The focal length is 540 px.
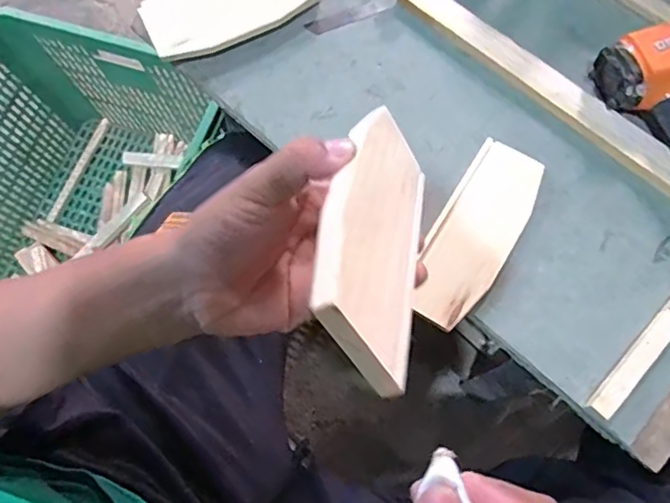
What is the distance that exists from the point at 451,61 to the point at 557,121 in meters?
0.119

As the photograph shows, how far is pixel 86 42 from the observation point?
81.9 centimetres

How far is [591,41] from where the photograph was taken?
0.552m

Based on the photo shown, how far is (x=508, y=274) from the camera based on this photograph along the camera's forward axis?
48.3cm

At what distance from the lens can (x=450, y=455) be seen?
199mm

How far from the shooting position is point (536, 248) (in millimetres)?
489

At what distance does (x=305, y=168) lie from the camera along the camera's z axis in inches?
10.80

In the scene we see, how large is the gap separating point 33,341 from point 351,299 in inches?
7.81

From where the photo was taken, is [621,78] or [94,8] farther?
[94,8]

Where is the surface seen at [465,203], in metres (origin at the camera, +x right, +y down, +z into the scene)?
(0.120, -0.044, 0.497)

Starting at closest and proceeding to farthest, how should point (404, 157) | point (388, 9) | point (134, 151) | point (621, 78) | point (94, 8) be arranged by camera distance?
point (404, 157)
point (621, 78)
point (388, 9)
point (134, 151)
point (94, 8)

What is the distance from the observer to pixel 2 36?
0.817 meters

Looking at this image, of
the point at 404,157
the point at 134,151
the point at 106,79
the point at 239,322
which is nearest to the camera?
the point at 239,322

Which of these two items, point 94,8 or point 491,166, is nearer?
point 491,166

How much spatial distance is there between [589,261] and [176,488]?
0.396 metres

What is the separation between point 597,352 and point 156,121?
851 mm

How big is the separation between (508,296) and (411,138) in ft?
0.596

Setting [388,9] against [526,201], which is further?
[388,9]

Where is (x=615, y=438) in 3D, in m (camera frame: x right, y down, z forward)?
(0.232, 0.154, 0.447)

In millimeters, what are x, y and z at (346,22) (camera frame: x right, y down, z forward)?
(12, -246, 580)

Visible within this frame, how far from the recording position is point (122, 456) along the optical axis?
15.79 inches

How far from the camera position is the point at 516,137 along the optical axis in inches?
20.14

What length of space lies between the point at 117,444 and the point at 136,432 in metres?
0.015
